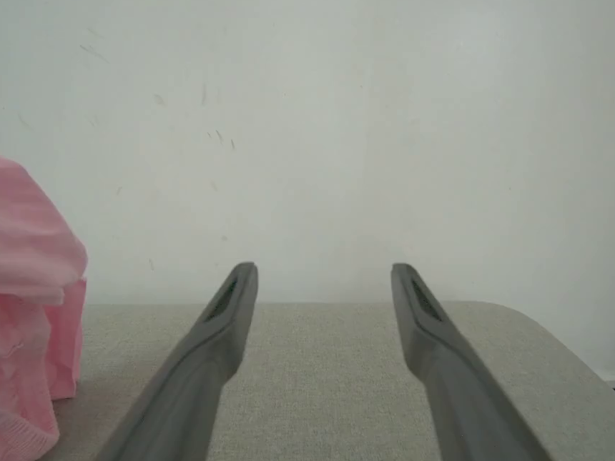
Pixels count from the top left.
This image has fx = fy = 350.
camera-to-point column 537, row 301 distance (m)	0.634
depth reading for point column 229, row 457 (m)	0.250
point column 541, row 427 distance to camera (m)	0.278
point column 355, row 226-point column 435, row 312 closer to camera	point column 435, row 312
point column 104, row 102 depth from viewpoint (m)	0.506
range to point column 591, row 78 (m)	0.493
